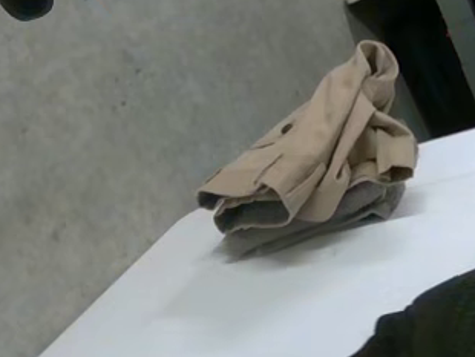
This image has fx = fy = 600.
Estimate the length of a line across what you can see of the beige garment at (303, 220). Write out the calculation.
True span ≈ 22.0 cm
Edges: (226, 244), (404, 191)
Span in pixels = √((404 - 226)² + (244 - 191)²) = 186 px
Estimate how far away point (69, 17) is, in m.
0.92
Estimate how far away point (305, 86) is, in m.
1.46
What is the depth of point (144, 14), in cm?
106.0
